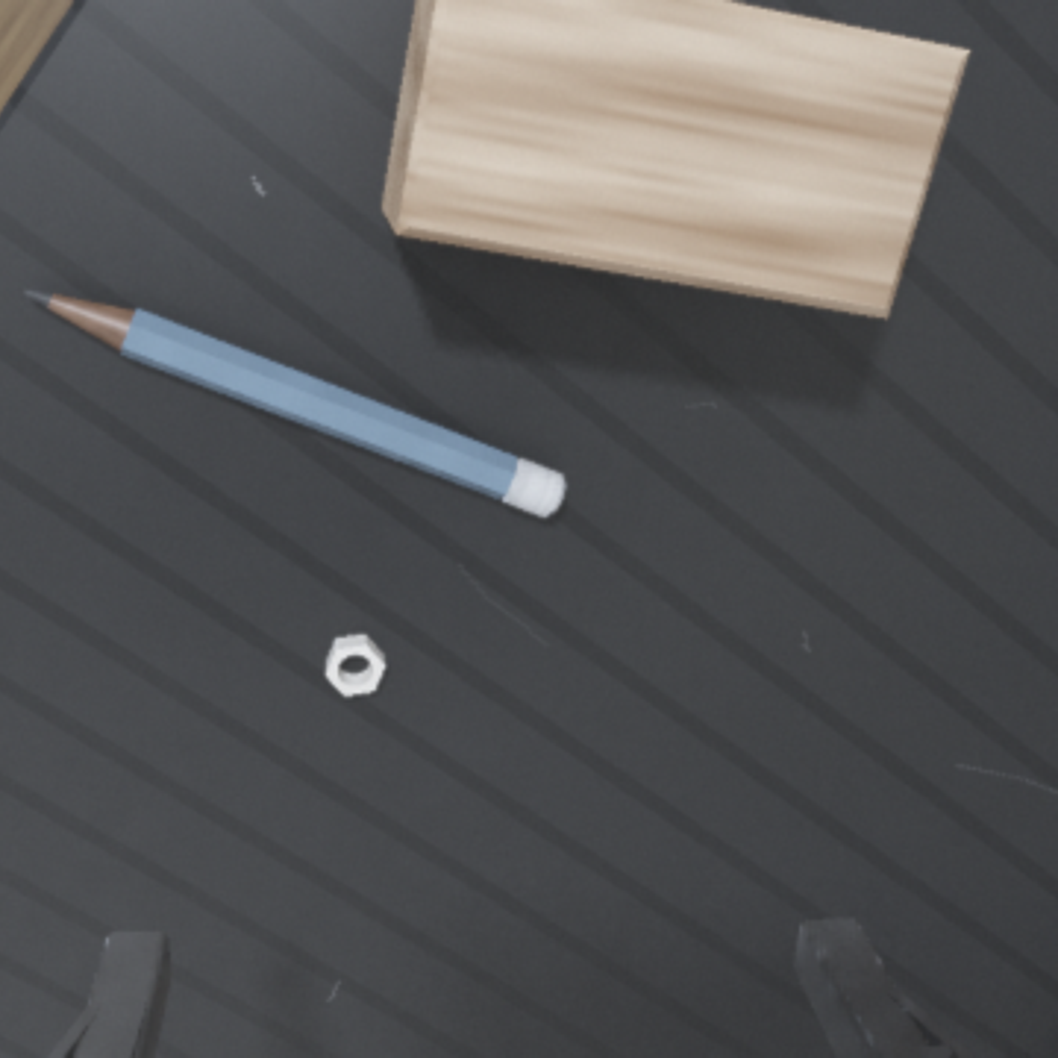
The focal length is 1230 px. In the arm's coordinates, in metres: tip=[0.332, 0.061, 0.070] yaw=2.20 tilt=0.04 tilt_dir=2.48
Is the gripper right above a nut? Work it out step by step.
Nut: at (354, 680)
Spot straight below the gripper: (429, 672)
Gap right in the picture ≈ -0.014 m
Gap up in the picture ≈ 0.001 m
Picture right, in the arm's axes = (cos(yaw), sin(yaw)) = (cos(2.20), sin(2.20)) = (-0.589, 0.808)
Picture up, in the arm's axes = (-sin(yaw), cos(yaw)) = (-0.808, -0.589)
Move = gap right × picture right + gap up × picture up = -0.014 × (-0.589, 0.808) + 0.001 × (-0.808, -0.589) = (0.007, -0.012) m
Goal = tip + move = (0.332, 0.061) + (0.007, -0.012) = (0.339, 0.049) m
Length of the move = √(0.007² + (-0.012)²) = 0.014 m
Lined up (within 0.02 m)? 0.014 < 0.02, so yes
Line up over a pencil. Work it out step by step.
Pencil: at (312, 404)
Spot straight below the gripper: (429, 672)
Gap right in the picture ≈ -0.021 m
Gap up in the picture ≈ 0.056 m
Picture right, in the arm's axes = (cos(yaw), sin(yaw)) = (cos(2.20), sin(2.20)) = (-0.589, 0.808)
Picture up, in the arm's axes = (-sin(yaw), cos(yaw)) = (-0.808, -0.589)
Move = gap right × picture right + gap up × picture up = -0.021 × (-0.589, 0.808) + 0.056 × (-0.808, -0.589) = (-0.033, -0.050) m
Goal = tip + move = (0.332, 0.061) + (-0.033, -0.050) = (0.299, 0.011) m
Length of the move = √((-0.033)² + (-0.050)²) = 0.060 m
Lined up before the move (within 0.02 m)? 0.060 ≥ 0.02, so no
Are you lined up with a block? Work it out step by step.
Block: at (671, 142)
Spot straight below the gripper: (429, 672)
Gap right in the picture ≈ 0.029 m
Gap up in the picture ≈ 0.099 m
Picture right, in the arm's axes = (cos(yaw), sin(yaw)) = (cos(2.20), sin(2.20)) = (-0.589, 0.808)
Picture up, in the arm's axes = (-sin(yaw), cos(yaw)) = (-0.808, -0.589)
Move = gap right × picture right + gap up × picture up = 0.029 × (-0.589, 0.808) + 0.099 × (-0.808, -0.589) = (-0.097, -0.035) m
Goal = tip + move = (0.332, 0.061) + (-0.097, -0.035) = (0.235, 0.026) m
Length of the move = √((-0.097)² + (-0.035)²) = 0.103 m
Lined up (within 0.02 m)? 0.103 ≥ 0.02, so no
